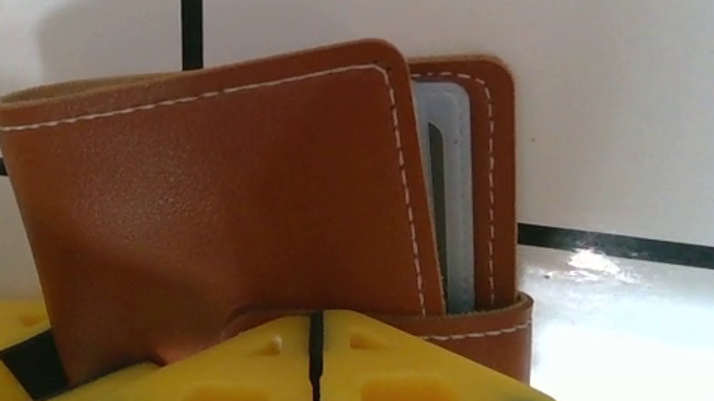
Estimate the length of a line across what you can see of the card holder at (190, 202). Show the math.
True size ≈ 7.3 cm
Opposite edges: (28, 234), (508, 176)
Size in the image = √((508 - 28)² + (234 - 176)²) = 483 px
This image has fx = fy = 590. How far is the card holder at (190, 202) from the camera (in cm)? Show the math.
Depth = focal length × true size / size in the image = 590 × 7.3 / 483 = 8.9 cm
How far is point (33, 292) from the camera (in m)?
0.12
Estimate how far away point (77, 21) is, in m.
0.10
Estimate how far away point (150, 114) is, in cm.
8.3
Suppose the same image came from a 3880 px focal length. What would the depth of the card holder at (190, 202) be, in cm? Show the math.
Depth = focal length × true size / size in the image = 3880 × 7.3 / 483 = 58.6 cm
